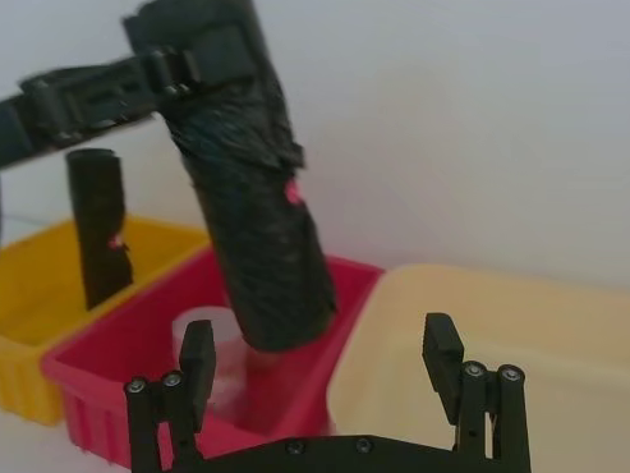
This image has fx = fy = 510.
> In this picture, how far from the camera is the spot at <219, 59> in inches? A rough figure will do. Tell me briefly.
From the viewpoint of this photo, the spot at <219, 59> is 7 inches away.
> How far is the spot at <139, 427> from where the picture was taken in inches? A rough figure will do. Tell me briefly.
In camera coordinates, the spot at <139, 427> has a depth of 5 inches.
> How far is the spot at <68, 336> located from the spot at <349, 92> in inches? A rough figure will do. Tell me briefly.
Taking depth into account, the spot at <68, 336> and the spot at <349, 92> are 13 inches apart.
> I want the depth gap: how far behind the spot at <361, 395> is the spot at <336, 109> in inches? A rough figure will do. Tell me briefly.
The spot at <336, 109> is farther from the camera than the spot at <361, 395> by 4 inches.
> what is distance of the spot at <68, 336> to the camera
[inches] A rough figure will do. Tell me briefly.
Looking through the camera, the spot at <68, 336> is about 14 inches away.
